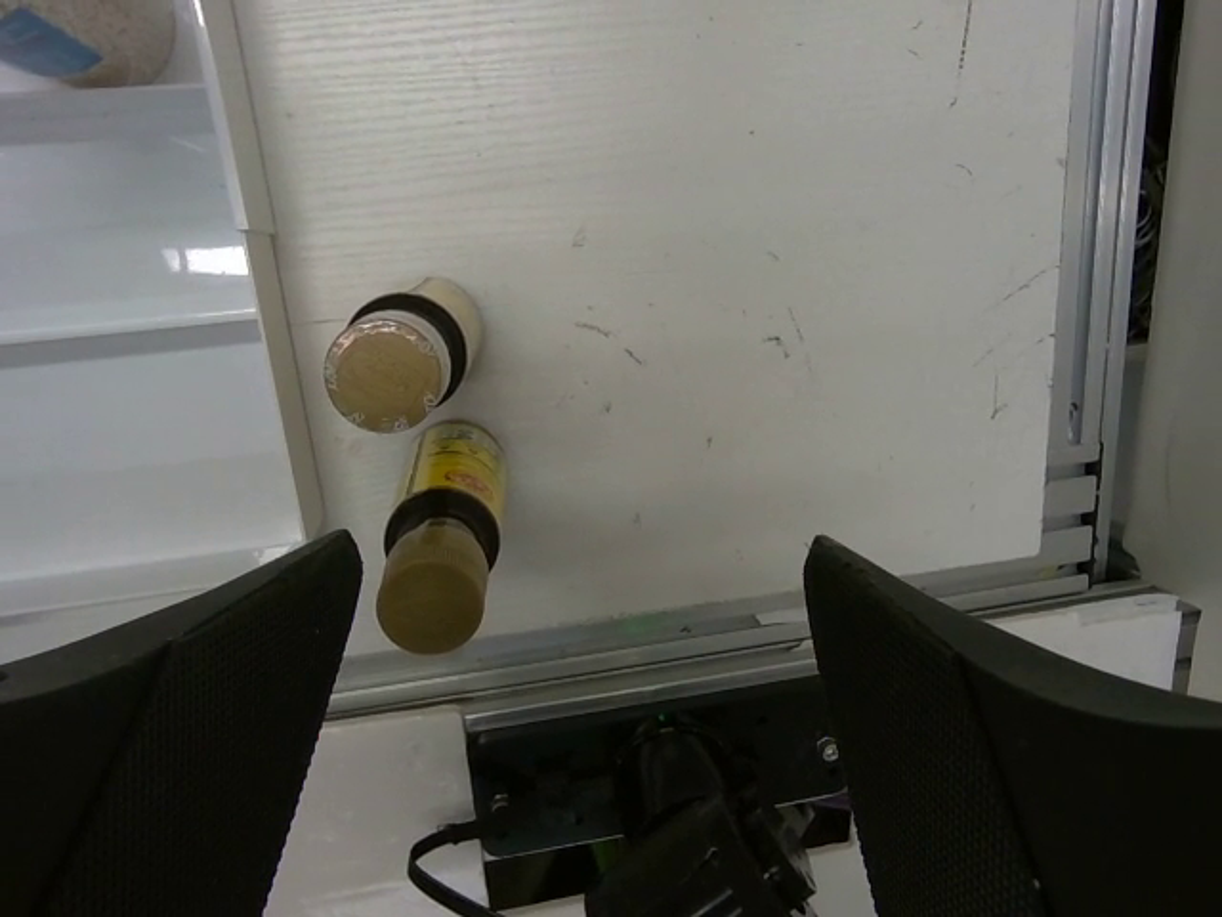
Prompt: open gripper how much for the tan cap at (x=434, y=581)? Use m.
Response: About 0.026 meters.

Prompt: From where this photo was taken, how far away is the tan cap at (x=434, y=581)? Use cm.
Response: About 19.4 centimeters.

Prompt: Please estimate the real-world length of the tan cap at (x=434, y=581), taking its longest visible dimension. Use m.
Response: About 0.037 meters.

